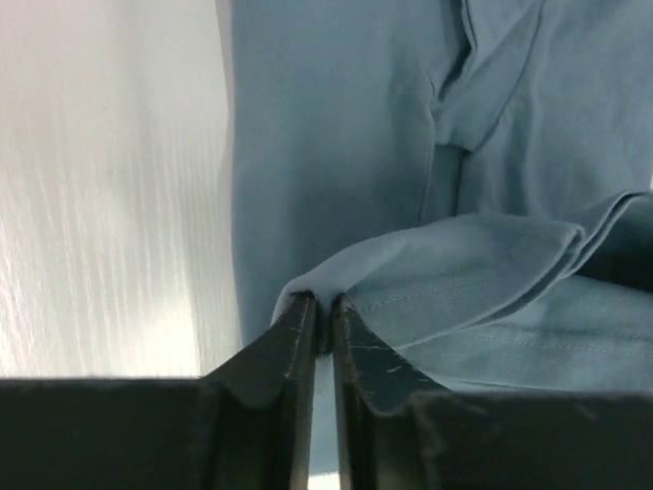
<question>Could you estimate how far the spot at pixel (80,150) is from the camera?
1) 18.4 centimetres
2) 28.9 centimetres
3) 45.2 centimetres
4) 70.9 centimetres</question>
<answer>1</answer>
<question>If you measured from the camera, would the spot at pixel (376,391) or the spot at pixel (633,145) be closer?
1) the spot at pixel (376,391)
2) the spot at pixel (633,145)</question>
<answer>1</answer>
<question>Less than 10 centimetres from the camera: is that where the spot at pixel (364,218) is?
1) No
2) Yes</question>
<answer>1</answer>
<question>Which sits in front relative to the camera, the spot at pixel (283,251) or the spot at pixel (558,112)?
1) the spot at pixel (283,251)
2) the spot at pixel (558,112)</question>
<answer>1</answer>
<question>At what distance from the camera does the spot at pixel (144,186) appear?
1) 19.5 centimetres
2) 10.3 centimetres</question>
<answer>1</answer>
